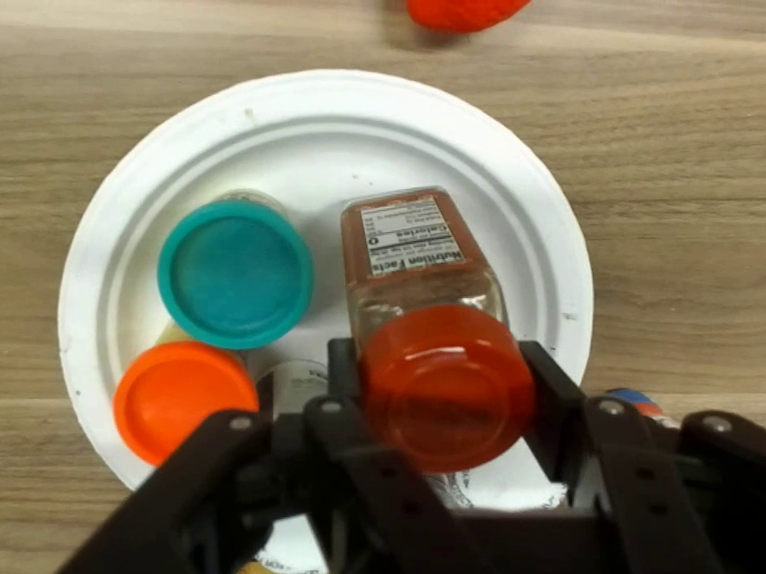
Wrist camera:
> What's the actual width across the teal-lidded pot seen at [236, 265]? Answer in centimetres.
5.0 cm
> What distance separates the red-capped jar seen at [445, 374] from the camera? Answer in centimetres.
14.3 cm
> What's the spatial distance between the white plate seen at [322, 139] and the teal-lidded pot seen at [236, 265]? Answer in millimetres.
63 mm
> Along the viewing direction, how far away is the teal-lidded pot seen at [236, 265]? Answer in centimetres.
19.5 cm
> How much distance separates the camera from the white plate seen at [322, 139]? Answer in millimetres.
224 mm
